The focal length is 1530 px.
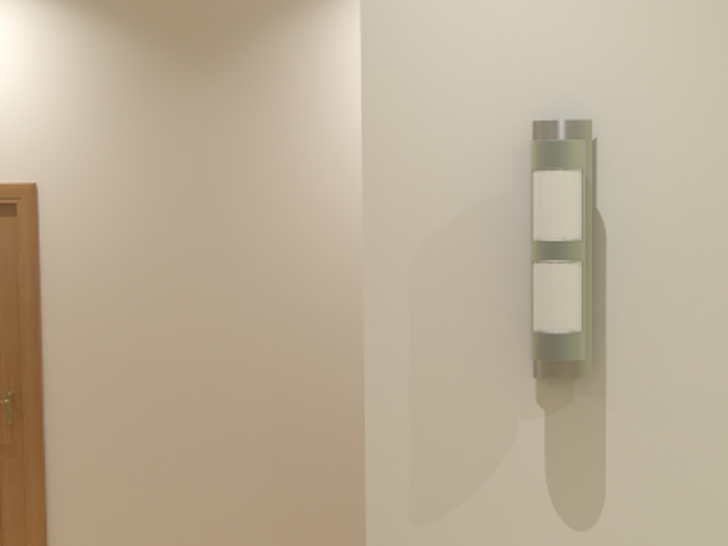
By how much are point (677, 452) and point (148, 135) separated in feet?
13.8

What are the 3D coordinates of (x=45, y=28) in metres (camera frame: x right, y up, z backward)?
(-1.47, 1.12, -7.24)

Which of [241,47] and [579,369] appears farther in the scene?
[241,47]

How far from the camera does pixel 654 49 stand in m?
3.39

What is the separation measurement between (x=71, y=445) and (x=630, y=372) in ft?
14.3

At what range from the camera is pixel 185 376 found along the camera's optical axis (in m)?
7.11

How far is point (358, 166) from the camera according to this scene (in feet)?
22.6

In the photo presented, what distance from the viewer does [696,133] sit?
11.1ft

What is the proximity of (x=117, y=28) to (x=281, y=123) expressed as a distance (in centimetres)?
89

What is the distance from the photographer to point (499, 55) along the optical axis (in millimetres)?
3481

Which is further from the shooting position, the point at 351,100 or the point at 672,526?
the point at 351,100

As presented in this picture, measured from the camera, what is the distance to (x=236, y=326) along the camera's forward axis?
7.04 m

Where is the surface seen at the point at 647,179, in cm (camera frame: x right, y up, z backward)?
(64, 21, -340)

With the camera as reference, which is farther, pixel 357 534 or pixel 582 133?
pixel 357 534

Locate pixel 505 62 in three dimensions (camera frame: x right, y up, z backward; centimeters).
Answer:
(32, 47, -348)

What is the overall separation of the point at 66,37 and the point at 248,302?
149 centimetres

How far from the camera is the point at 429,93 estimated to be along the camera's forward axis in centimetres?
353

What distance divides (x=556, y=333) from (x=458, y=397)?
33 centimetres

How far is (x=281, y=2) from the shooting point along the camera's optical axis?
6.95m

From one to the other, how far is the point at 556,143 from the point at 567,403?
23.6 inches

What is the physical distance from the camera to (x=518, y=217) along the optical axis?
348cm
